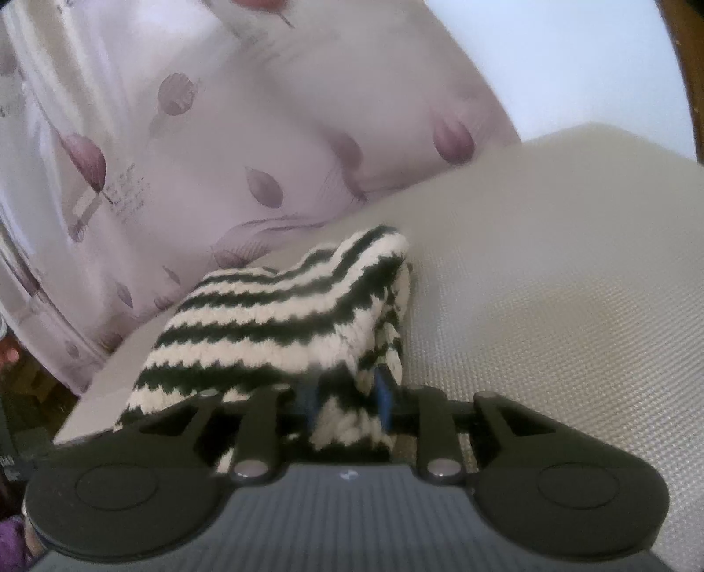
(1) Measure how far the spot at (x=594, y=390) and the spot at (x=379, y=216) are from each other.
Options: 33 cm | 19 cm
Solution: 33 cm
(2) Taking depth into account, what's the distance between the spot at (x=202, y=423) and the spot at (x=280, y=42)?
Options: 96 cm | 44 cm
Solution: 44 cm
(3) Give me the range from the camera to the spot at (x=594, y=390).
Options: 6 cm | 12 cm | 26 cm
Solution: 12 cm
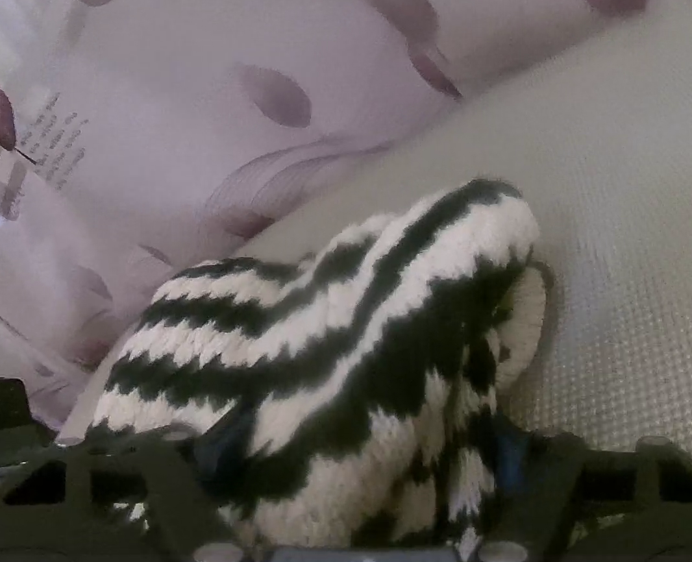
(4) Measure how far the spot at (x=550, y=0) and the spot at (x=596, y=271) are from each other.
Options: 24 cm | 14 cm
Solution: 24 cm
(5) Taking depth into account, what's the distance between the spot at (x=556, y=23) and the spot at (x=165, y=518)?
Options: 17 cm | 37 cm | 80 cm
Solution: 37 cm
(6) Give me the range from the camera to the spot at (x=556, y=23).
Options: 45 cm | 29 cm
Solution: 29 cm
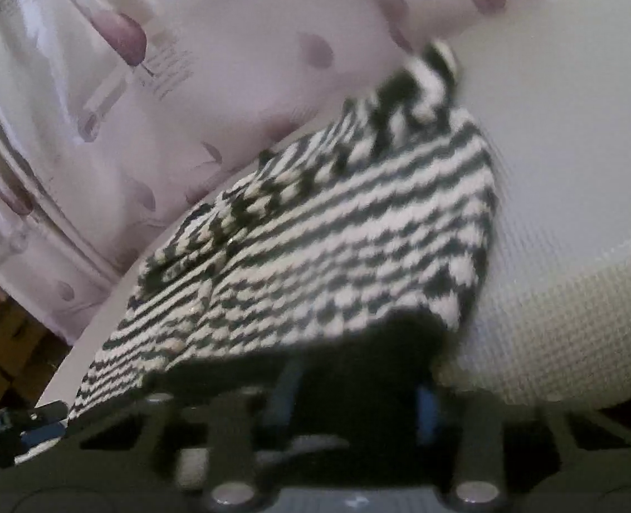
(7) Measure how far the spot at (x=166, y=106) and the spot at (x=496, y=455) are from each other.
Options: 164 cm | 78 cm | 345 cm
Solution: 78 cm
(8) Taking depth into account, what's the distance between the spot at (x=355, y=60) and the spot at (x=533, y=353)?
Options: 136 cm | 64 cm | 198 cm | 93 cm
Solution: 64 cm
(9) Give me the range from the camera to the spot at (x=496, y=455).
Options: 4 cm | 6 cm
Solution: 6 cm
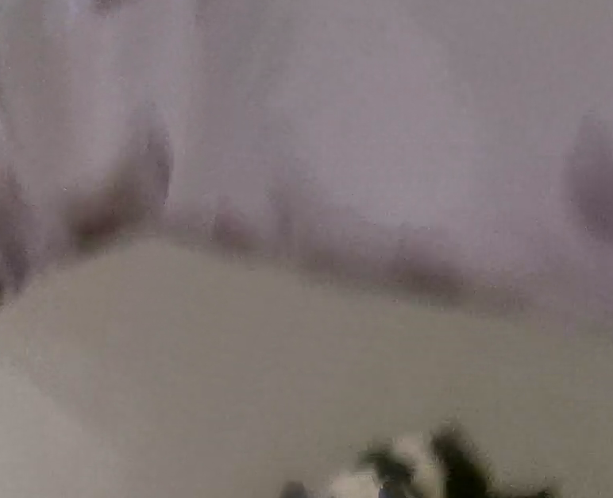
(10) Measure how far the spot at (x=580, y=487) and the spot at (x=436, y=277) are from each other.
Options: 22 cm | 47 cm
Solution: 22 cm
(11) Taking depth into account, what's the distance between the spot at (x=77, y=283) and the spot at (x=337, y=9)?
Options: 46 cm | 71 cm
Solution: 46 cm
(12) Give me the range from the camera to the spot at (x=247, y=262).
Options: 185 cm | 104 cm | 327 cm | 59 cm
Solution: 59 cm
